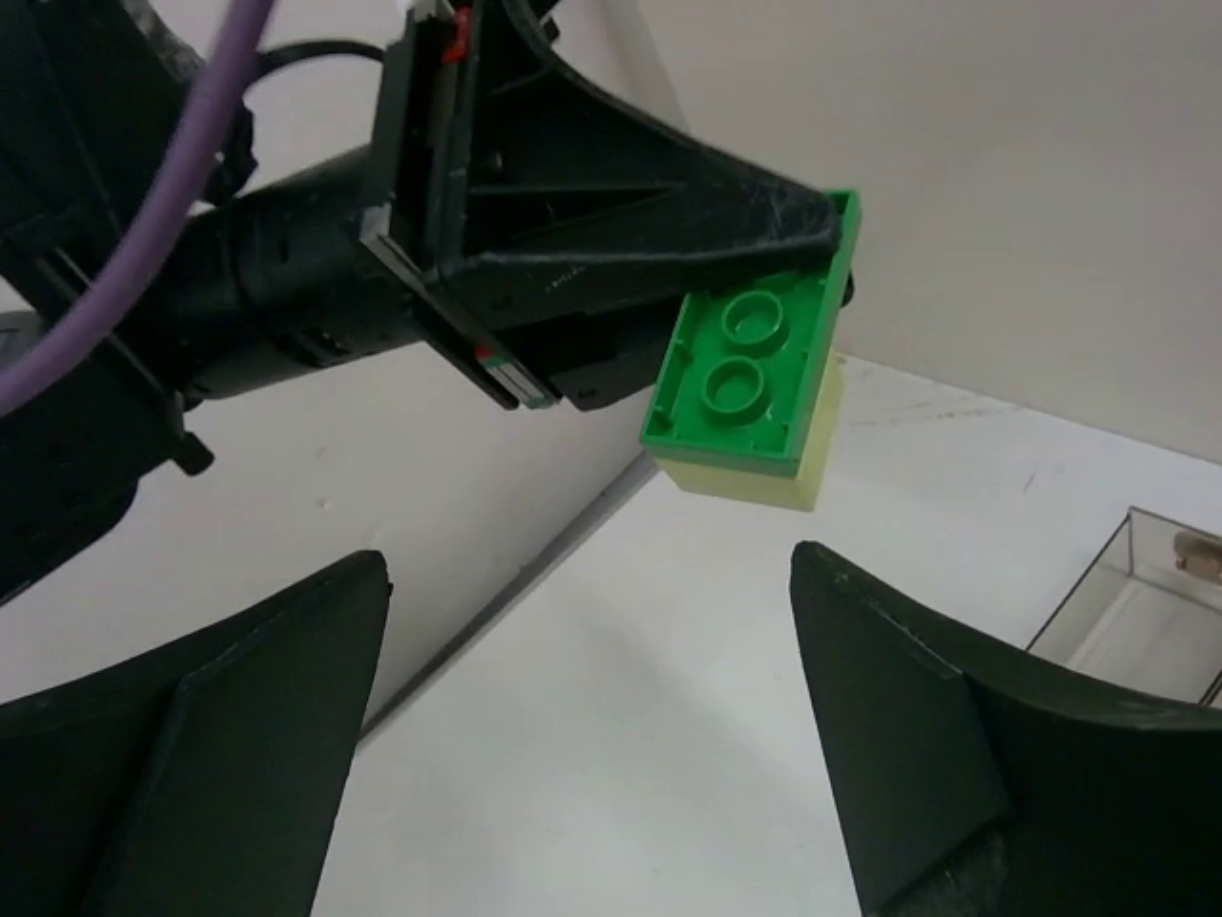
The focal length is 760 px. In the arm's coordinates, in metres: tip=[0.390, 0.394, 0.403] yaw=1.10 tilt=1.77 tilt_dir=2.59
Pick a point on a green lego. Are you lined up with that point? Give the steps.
Green lego: at (749, 352)
Spot straight below the gripper: below the image
Error right in the image ≈ 0.042 m
Error up in the image ≈ 0.032 m
Image right, in the arm's axes = (cos(yaw), sin(yaw)) = (cos(1.10), sin(1.10)) = (0.454, 0.891)
Image up, in the arm's axes = (-sin(yaw), cos(yaw)) = (-0.891, 0.454)
Move = error right · image right + error up · image up = 0.042 · (0.454, 0.891) + 0.032 · (-0.891, 0.454) = (-0.009, 0.052) m
Target = tip + move = (0.390, 0.394) + (-0.009, 0.052) = (0.381, 0.446) m
Length of the move = √((-0.009)² + 0.052²) = 0.053 m
Lined up (within 0.02 m)? 0.053 ≥ 0.02, so no
